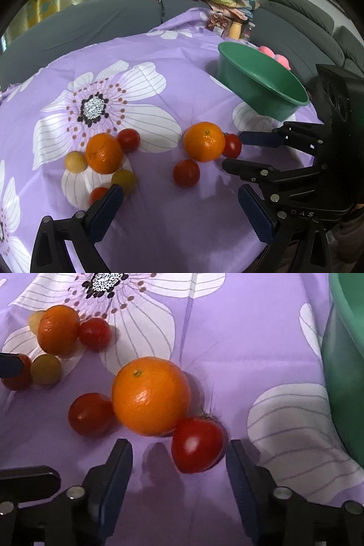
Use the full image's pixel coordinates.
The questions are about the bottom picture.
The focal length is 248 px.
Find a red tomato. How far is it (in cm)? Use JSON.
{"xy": [196, 445], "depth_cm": 12.0}
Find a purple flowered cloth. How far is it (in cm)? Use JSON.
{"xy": [253, 321], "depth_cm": 16.7}
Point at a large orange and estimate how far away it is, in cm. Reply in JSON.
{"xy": [151, 396], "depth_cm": 12.3}
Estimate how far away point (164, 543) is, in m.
0.10
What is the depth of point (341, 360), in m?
0.10
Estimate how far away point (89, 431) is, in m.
0.14
